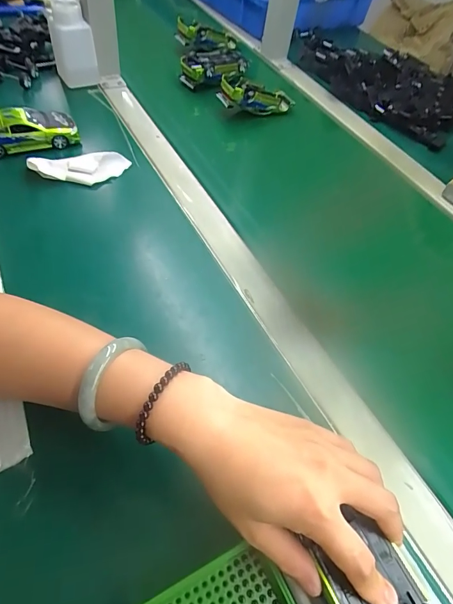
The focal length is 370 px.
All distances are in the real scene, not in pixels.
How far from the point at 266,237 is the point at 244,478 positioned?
538 millimetres

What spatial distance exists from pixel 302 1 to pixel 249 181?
1.281 ft

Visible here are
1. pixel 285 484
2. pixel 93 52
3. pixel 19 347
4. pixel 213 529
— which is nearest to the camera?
pixel 285 484

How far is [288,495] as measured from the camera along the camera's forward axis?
0.198 m

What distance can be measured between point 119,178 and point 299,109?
1.214ft

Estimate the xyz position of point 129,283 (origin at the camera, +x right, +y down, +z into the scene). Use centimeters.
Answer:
(-10.7, -2.1, 41.0)

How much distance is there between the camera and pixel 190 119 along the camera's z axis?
665 millimetres

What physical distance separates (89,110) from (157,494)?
560 mm

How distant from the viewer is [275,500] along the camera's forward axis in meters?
0.199

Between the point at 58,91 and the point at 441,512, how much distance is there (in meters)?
0.729

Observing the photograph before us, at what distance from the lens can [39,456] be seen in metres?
0.283

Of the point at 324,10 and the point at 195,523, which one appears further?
the point at 324,10

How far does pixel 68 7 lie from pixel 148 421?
60.7 centimetres

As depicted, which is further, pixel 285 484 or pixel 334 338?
pixel 334 338

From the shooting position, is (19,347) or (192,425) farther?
(19,347)

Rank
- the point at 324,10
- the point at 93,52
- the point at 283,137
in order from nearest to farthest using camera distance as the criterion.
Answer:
1. the point at 93,52
2. the point at 283,137
3. the point at 324,10

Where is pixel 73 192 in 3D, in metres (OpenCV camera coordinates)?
(-0.189, -0.135, 0.459)

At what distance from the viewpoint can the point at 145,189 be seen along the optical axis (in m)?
0.467

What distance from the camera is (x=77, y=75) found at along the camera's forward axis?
0.592m

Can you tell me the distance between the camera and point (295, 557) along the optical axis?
0.216 meters

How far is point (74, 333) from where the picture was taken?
259mm

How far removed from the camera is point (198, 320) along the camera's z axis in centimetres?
36.5

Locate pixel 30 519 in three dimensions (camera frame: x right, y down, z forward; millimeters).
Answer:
(-138, 153, 261)
